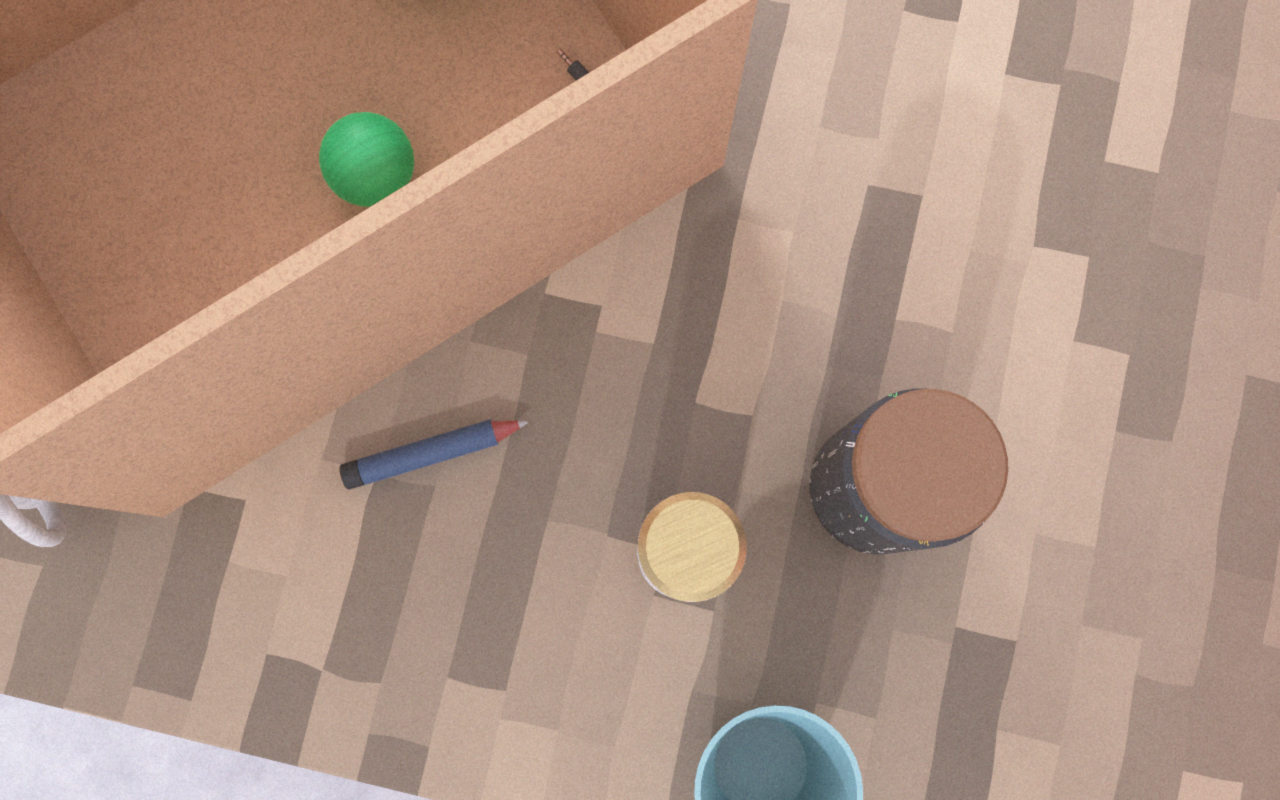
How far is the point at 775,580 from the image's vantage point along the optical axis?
713mm

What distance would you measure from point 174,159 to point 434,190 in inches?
12.16

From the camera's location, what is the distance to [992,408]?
2.391ft

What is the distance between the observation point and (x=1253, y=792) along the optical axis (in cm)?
69.5

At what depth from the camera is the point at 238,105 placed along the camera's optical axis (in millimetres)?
754

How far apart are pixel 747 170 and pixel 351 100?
0.823ft

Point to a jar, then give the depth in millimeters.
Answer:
(910, 473), 578 millimeters

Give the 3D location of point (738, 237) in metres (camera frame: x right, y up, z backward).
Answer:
(0.061, 0.100, -0.745)

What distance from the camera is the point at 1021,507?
72.0 centimetres

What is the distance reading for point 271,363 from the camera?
590 millimetres

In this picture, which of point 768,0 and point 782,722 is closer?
point 782,722

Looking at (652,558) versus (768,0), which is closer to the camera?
(652,558)

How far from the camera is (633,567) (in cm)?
71.4

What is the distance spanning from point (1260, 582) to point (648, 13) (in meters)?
0.49

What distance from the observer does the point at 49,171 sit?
74.7 centimetres

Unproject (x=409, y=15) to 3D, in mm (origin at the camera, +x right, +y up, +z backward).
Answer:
(-146, 243, -763)

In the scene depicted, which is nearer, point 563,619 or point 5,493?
point 5,493

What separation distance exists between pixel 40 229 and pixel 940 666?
604 millimetres

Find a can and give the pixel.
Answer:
(691, 547)
